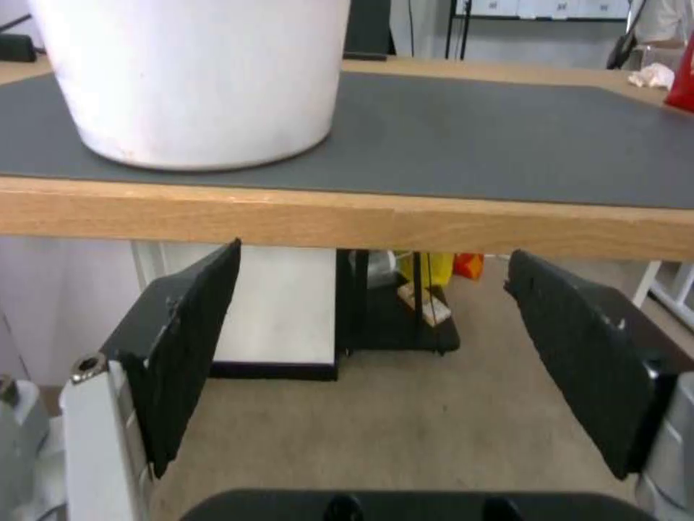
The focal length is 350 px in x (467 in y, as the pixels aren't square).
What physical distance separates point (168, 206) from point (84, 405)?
16.6 centimetres

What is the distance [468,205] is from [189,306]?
18.0 centimetres

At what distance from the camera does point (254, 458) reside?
0.973 meters

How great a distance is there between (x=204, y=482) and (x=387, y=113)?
88.3 centimetres

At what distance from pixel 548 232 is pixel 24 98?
0.467 meters

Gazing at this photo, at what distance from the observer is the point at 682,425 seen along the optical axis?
71 mm

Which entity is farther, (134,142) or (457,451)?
(457,451)

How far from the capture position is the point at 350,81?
1.607 feet

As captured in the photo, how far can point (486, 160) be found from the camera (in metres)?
0.280

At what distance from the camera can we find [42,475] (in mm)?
74

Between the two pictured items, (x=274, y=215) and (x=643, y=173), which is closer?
(x=274, y=215)

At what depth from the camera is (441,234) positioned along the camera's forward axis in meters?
0.225

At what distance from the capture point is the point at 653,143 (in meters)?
0.344

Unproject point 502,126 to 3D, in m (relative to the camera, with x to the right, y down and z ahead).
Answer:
(0.163, -0.105, 0.357)

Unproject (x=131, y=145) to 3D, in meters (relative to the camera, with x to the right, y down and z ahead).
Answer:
(-0.134, -0.055, 0.222)

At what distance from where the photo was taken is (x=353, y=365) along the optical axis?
48.41 inches

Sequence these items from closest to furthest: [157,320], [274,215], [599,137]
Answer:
1. [157,320]
2. [274,215]
3. [599,137]

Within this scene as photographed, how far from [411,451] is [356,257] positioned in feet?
1.631

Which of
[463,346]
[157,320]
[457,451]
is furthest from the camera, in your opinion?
[463,346]

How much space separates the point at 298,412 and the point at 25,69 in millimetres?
874

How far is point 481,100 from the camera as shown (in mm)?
439

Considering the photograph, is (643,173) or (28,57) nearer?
(643,173)

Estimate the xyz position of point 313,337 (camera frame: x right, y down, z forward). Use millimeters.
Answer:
(-97, 180, 1135)
